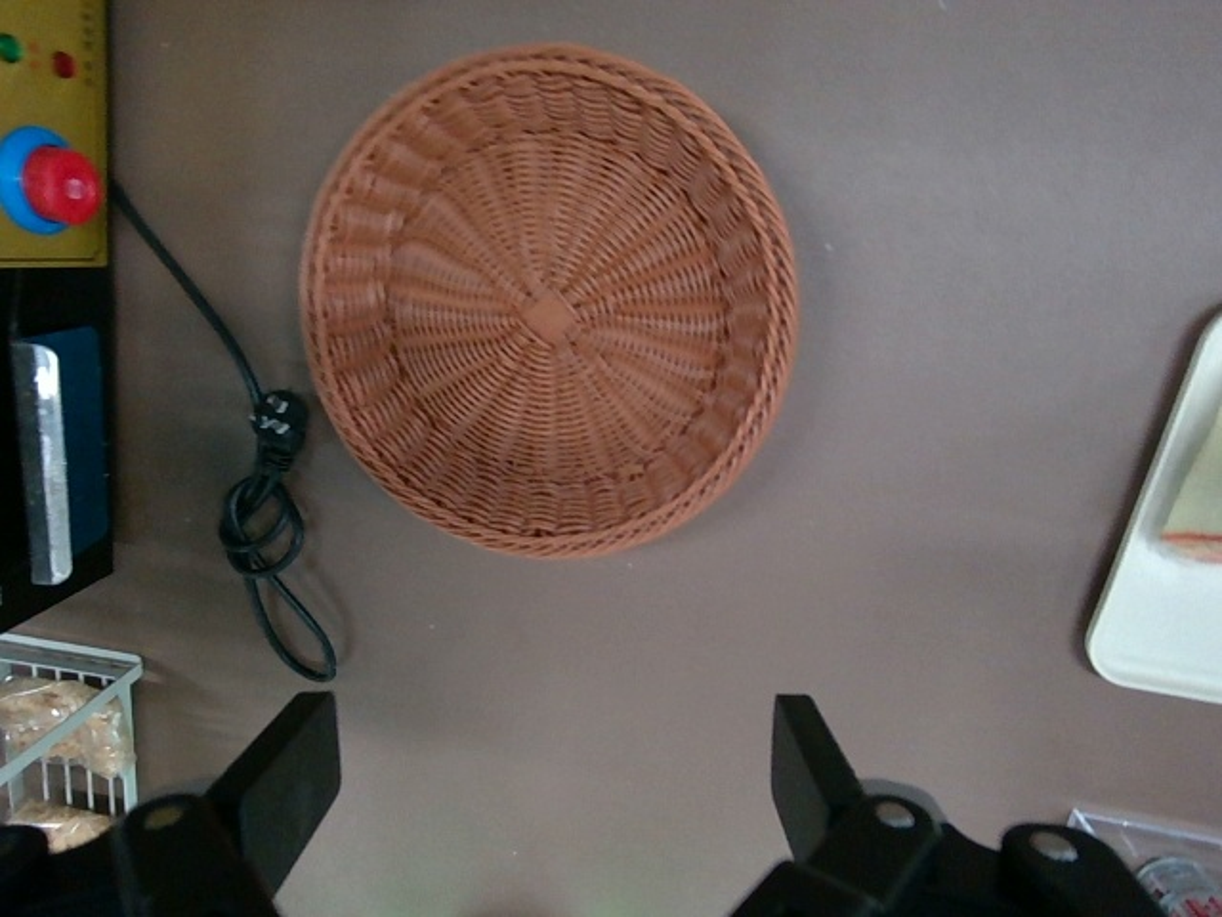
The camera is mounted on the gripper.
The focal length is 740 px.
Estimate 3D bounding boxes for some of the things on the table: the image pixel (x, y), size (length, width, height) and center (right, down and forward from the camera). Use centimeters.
brown wicker basket: [548, 293]; [28.1, 28.0, 6.0]; [-3.7, -8.6, 45.6] cm
black power cable: [262, 533]; [35.9, 9.2, 3.2]; [-25.1, -1.7, 51.3] cm

